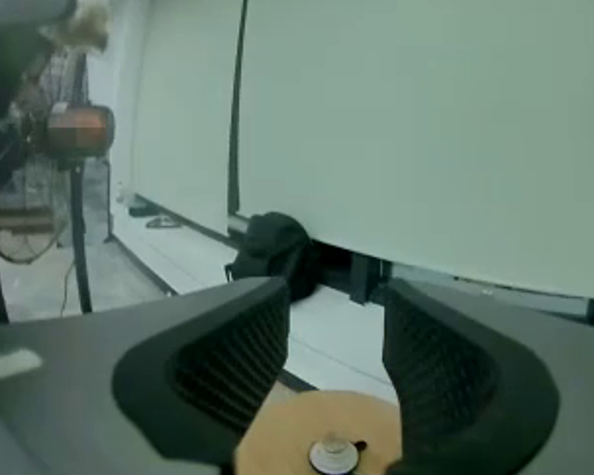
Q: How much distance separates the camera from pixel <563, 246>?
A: 69.9 centimeters
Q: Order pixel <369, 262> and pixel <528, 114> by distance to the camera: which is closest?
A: pixel <528, 114>
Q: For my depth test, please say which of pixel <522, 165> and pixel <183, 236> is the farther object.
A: pixel <183, 236>
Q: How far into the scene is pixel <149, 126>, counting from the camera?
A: 241.6 centimeters
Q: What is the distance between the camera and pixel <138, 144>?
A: 265.6 centimeters
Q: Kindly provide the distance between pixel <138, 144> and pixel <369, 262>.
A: 252.9 centimeters
